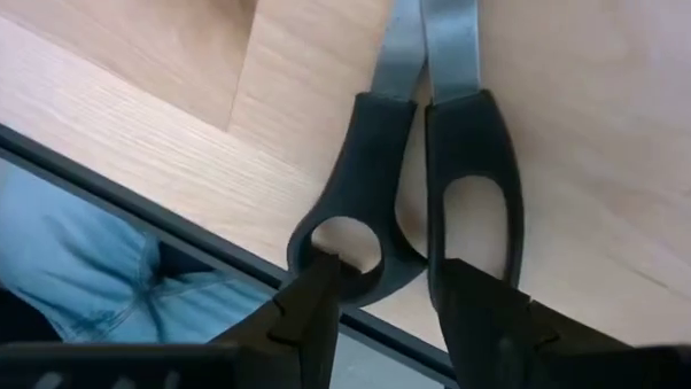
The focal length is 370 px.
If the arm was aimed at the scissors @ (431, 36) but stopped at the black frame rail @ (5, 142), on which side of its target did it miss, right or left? left
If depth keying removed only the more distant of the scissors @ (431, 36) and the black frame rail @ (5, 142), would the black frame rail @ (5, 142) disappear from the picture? yes
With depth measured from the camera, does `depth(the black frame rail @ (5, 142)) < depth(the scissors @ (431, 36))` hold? no
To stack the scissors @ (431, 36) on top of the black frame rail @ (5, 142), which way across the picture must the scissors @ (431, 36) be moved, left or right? left
